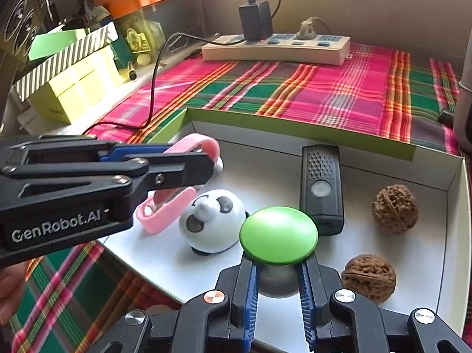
Looking through the camera, how would the black remote at 321,185 have to move, left/right, up/down and forward/back, to end up at the green-capped mushroom toy at 278,234?
[A] 0.027 m left, 0.020 m down, 0.055 m back [B] 0.027 m right, 0.020 m down, 0.055 m back
A
Moving the panda toy at 212,221 horizontally to reach the black remote: right or left?
[A] left [B] right
B
The green-capped mushroom toy at 278,234 is fixed in place. Closer to the camera or farther from it: which way does the panda toy at 212,221 have to go to reach it?
[A] farther [B] closer
B
Would the panda toy at 212,221 turn out narrow enough for fingers spreading to 0.09 m?
[A] Yes [B] No
A
